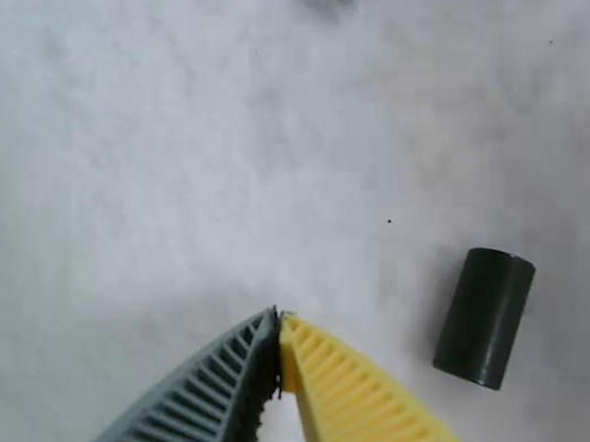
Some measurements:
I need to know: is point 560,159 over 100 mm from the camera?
yep
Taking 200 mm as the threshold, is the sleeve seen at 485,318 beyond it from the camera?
nope
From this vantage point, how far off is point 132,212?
150 mm
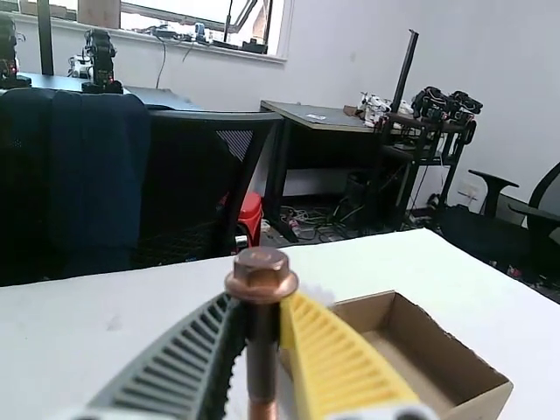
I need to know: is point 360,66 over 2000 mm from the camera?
yep
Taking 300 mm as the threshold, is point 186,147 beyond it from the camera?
yep
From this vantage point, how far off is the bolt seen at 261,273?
105 mm
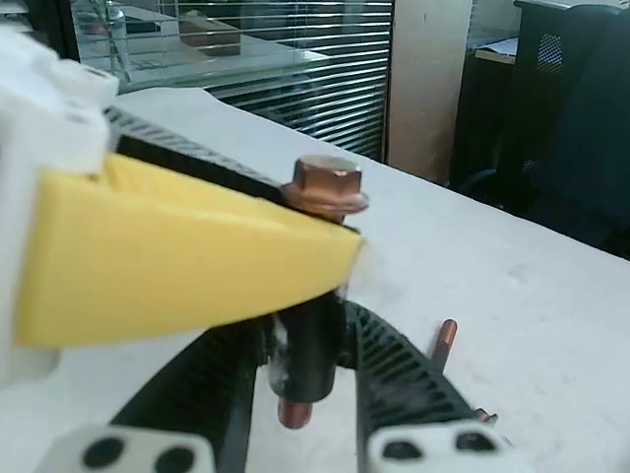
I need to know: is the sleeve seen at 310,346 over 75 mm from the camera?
yep
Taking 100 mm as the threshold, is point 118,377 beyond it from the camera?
yep
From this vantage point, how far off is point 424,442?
74 mm
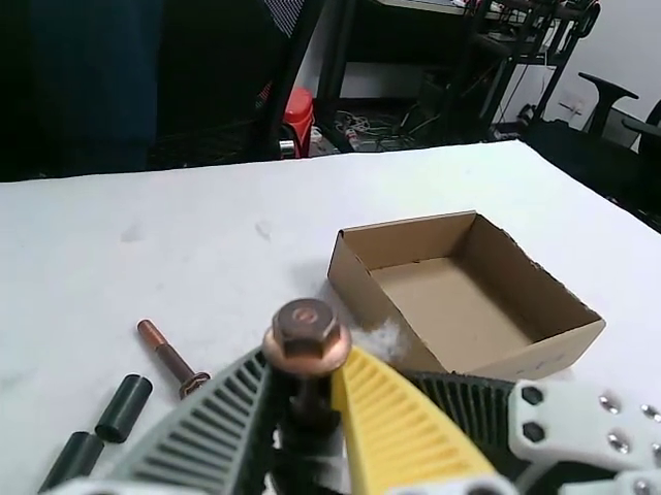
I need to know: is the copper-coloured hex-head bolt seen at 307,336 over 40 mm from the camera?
yep
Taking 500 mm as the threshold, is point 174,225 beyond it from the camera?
nope
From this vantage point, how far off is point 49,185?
419 mm
